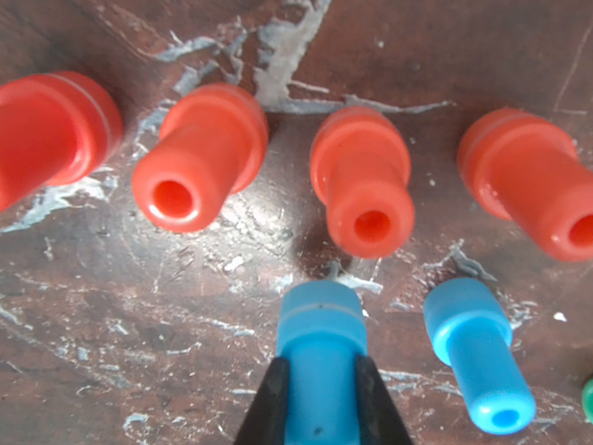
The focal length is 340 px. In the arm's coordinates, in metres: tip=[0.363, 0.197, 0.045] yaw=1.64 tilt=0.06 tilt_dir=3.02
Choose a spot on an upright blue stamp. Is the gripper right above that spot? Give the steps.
Upright blue stamp: pixel (321, 327)
Where the gripper would land: (322, 373)
Error right in the image ≈ 0.000 m
Error up in the image ≈ 0.014 m
Image right, in the arm's axes = (cos(yaw), sin(yaw)) = (cos(1.64), sin(1.64)) = (-0.069, 0.998)
Image up, in the arm's axes = (-sin(yaw), cos(yaw)) = (-0.998, -0.069)
Move = error right × image right + error up × image up = 0.000 × (-0.069, 0.998) + 0.014 × (-0.998, -0.069) = (-0.014, -0.001) m
Goal = tip + move = (0.363, 0.197) + (-0.014, -0.001) = (0.349, 0.196) m
Length of the move = √((-0.014)² + (-0.001)²) = 0.014 m
Lined up (within 0.02 m)? 0.014 < 0.02, so yes
